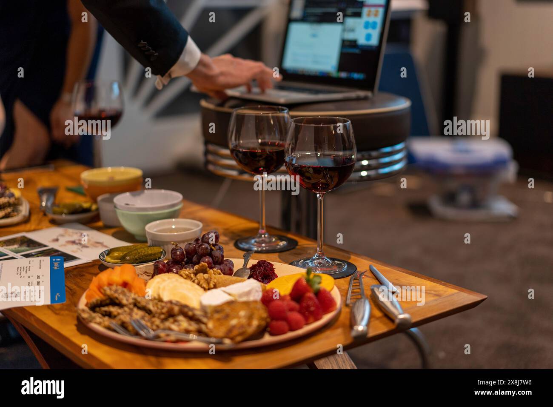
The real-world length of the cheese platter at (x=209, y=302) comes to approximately 337 millimeters.
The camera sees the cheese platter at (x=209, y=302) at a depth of 1212 millimeters.
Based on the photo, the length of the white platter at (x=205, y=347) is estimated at 315 millimeters.
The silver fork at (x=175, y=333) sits 1176 millimeters from the camera.
